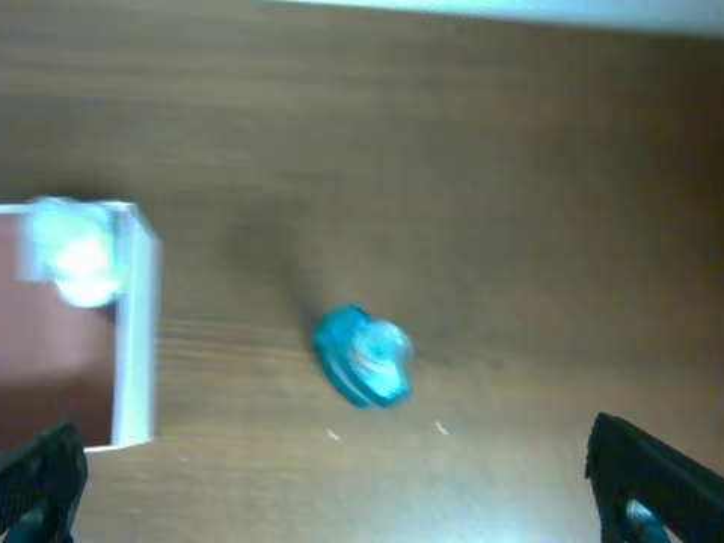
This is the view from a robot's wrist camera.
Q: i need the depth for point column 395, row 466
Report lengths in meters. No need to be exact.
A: Approx. 0.45 meters.
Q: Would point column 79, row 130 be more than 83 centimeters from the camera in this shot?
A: No.
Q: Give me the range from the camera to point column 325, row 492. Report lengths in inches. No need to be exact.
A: Approx. 17 inches.
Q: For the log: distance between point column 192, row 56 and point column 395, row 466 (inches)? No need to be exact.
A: Approx. 19 inches.
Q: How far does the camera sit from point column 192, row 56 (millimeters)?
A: Approx. 533 millimeters.
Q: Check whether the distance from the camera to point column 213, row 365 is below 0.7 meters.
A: Yes.
